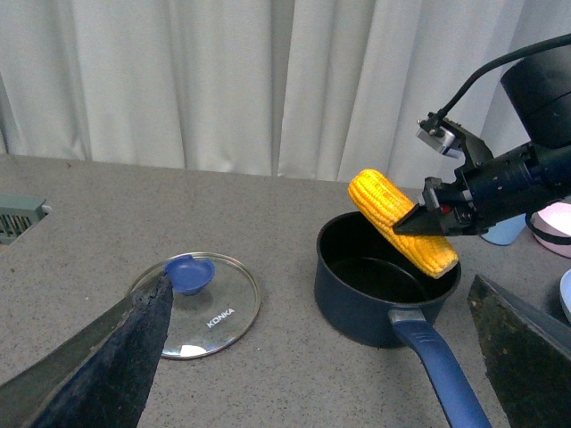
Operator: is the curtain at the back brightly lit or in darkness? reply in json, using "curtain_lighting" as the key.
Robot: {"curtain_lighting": "brightly lit"}
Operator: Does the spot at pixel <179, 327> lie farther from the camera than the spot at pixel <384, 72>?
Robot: no
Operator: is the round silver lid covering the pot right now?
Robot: no, the lid is lying on the table beside the pot.
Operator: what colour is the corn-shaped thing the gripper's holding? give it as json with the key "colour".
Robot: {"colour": "yellow"}
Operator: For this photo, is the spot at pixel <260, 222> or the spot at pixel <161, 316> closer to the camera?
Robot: the spot at pixel <161, 316>
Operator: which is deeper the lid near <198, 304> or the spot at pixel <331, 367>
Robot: the lid near <198, 304>
